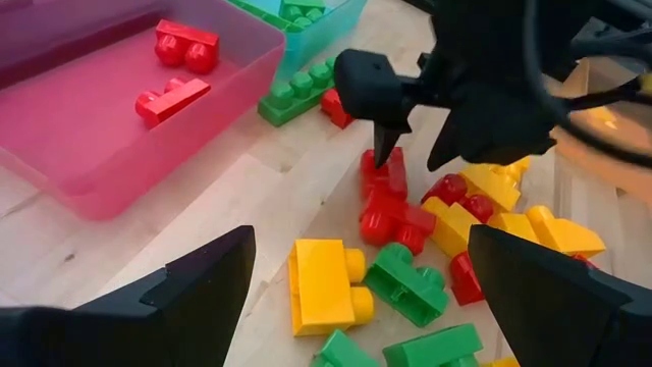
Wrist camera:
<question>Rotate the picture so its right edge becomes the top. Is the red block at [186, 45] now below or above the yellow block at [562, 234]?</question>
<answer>below</answer>
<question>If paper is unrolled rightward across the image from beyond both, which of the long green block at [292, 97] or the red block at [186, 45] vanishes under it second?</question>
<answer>the long green block</answer>
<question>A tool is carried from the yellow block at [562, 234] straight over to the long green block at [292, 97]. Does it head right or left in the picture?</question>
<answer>left</answer>
